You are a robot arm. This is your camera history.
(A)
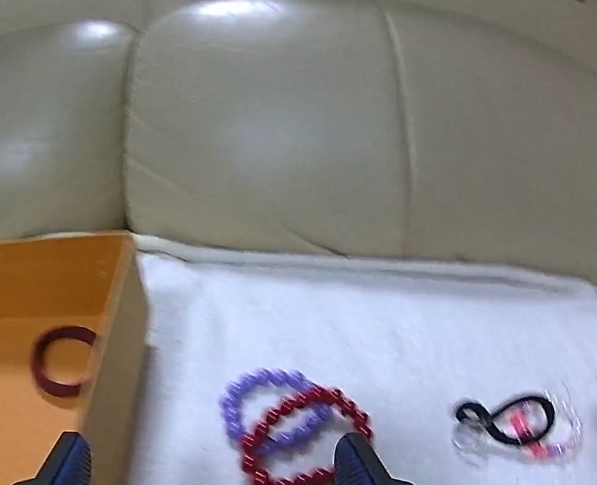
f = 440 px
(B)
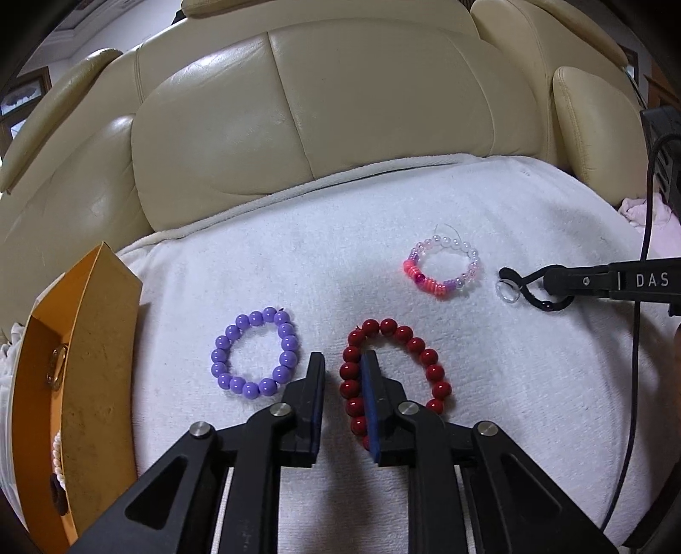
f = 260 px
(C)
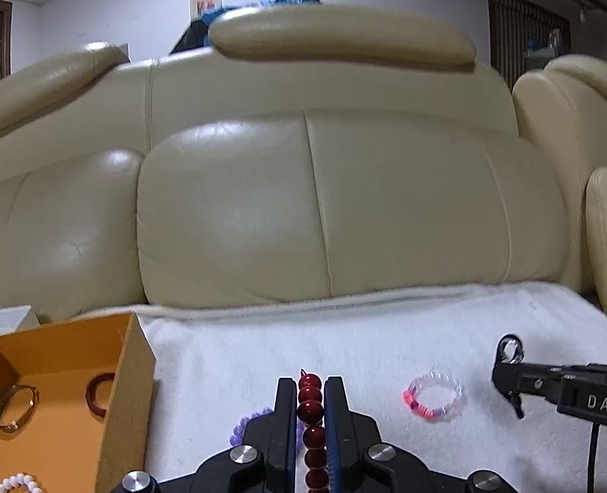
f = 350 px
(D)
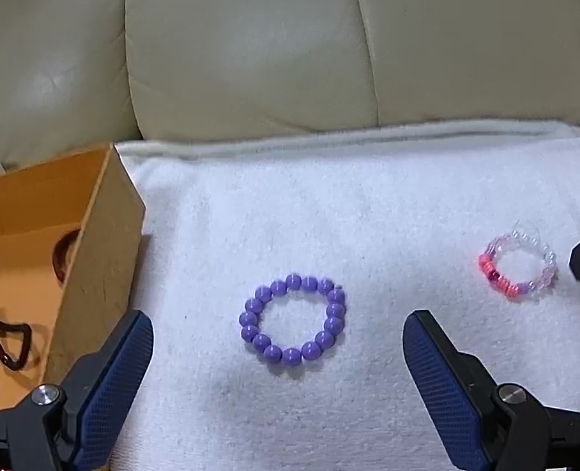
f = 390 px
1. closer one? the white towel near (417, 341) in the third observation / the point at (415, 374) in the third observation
point at (415, 374) in the third observation
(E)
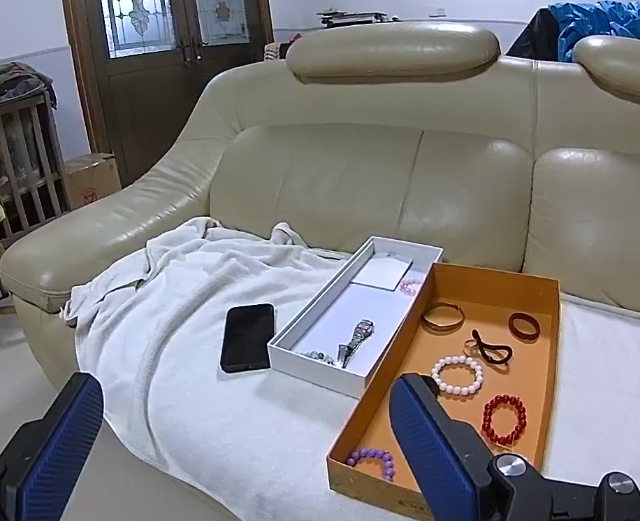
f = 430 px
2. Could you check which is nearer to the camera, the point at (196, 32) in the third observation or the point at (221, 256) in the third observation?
point at (221, 256) in the third observation
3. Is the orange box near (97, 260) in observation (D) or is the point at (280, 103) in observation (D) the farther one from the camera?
point at (280, 103) in observation (D)
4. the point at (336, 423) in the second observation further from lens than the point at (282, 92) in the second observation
no
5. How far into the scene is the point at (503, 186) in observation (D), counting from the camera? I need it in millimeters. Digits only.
273
